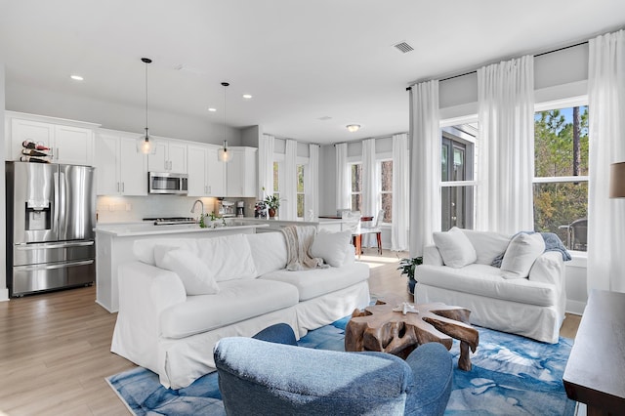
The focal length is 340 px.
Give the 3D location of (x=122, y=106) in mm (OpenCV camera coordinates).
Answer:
(-3259, -1734, 5883)

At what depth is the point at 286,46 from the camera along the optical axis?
3.67 m

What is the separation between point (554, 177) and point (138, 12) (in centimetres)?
458

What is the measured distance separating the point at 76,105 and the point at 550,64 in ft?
21.5

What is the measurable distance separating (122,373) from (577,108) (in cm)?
500

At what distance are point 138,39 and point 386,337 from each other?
3.63 meters

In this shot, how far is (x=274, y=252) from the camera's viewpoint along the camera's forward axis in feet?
12.0

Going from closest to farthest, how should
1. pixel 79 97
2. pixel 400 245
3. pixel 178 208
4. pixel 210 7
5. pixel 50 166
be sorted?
pixel 210 7 → pixel 50 166 → pixel 79 97 → pixel 178 208 → pixel 400 245

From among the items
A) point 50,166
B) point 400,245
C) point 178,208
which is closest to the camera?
point 50,166

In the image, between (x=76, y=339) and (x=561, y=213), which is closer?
(x=76, y=339)

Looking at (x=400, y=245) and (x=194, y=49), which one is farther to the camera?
(x=400, y=245)

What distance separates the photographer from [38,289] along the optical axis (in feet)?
14.6

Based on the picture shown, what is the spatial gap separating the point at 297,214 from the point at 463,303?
6268 millimetres

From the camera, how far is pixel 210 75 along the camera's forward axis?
4.48 meters

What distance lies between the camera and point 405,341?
211 cm

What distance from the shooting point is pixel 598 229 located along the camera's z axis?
3.40 meters

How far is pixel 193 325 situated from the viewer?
88.4 inches

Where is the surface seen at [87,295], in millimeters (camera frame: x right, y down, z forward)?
(-2906, 1128, 4426)

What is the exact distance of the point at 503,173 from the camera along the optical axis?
406 centimetres

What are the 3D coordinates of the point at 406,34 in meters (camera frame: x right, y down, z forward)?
(0.94, -1.73, 3.43)

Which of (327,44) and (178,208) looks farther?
(178,208)

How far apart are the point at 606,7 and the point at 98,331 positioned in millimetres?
5337

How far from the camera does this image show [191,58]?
395 cm
